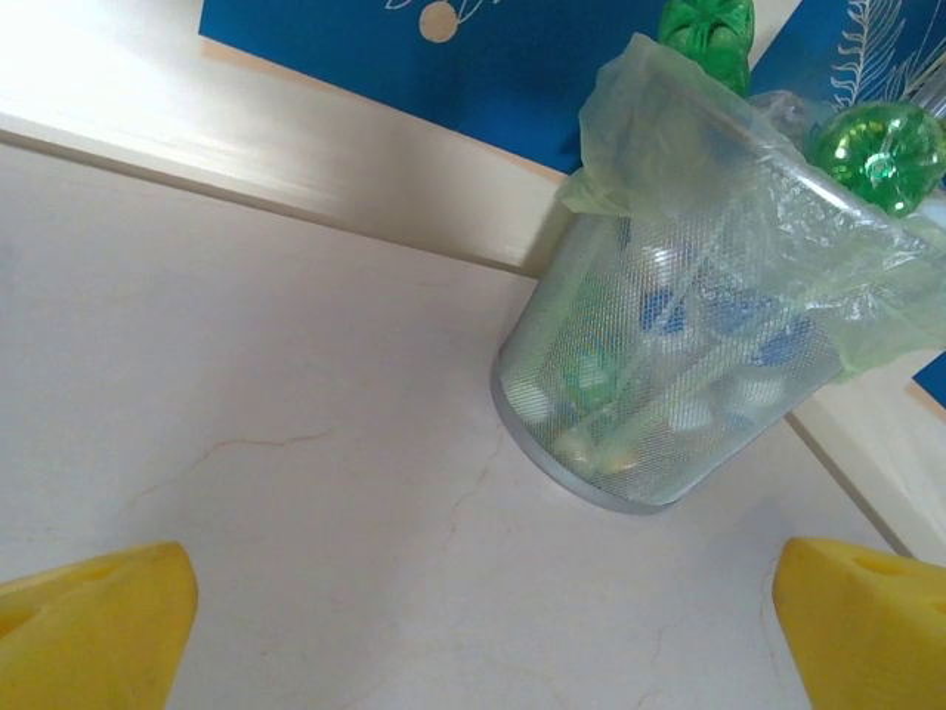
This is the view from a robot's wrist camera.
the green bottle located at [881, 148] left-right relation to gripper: right
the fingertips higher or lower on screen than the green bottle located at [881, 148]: lower
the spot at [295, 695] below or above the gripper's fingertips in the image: below
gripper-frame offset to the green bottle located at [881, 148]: 20.1 cm right, 4.0 cm up, 23.6 cm forward
